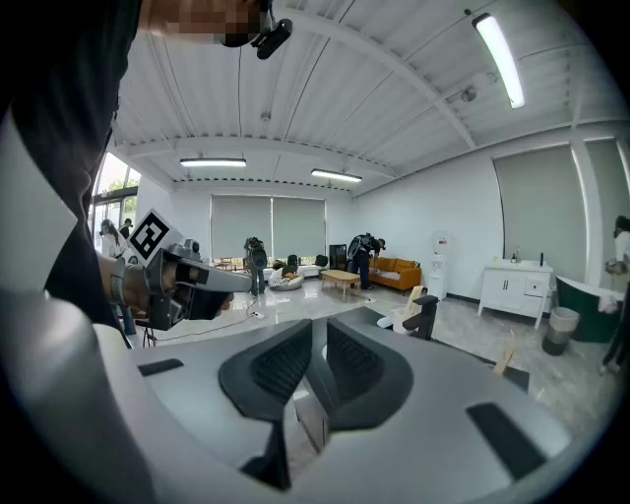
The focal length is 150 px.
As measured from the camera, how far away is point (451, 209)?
2296 mm

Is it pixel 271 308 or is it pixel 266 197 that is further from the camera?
pixel 266 197

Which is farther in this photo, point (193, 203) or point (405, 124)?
point (193, 203)

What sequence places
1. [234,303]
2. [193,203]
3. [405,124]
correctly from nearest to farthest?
[405,124]
[234,303]
[193,203]

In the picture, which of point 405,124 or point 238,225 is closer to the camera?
point 405,124

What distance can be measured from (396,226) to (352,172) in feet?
5.948

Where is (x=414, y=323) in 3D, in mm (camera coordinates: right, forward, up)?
(297, 391, -235)

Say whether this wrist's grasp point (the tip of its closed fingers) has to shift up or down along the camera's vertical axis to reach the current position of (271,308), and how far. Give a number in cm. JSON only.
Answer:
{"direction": "down", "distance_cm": 102.0}

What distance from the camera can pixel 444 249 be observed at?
7.462 ft

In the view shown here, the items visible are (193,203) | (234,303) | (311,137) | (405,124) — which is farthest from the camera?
(193,203)

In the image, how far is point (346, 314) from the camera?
2.440ft

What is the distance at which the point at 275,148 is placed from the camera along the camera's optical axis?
2177mm

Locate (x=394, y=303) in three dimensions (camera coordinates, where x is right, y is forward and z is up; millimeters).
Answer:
(1333, 2426, -996)

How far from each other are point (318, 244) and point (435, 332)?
392.5 centimetres

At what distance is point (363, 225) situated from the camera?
4.703m

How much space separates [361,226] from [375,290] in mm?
2313

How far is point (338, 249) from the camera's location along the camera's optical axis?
14.273 feet

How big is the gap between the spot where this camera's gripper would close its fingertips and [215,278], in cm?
14.8

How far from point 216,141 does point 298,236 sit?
3.290 meters

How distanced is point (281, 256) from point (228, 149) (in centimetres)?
314.6

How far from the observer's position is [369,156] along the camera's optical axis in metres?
2.736

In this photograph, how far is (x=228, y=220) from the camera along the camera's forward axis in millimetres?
3782

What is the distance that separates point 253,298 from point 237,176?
10.237ft

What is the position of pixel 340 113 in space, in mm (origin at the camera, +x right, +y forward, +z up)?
(275, 1626, 1860)

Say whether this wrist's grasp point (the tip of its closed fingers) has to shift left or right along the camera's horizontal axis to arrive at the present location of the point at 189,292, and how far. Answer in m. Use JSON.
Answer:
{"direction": "left", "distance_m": 0.186}

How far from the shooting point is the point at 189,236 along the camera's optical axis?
329.5 centimetres

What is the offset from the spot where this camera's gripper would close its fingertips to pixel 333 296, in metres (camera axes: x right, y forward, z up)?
(0.281, 2.904, -0.958)
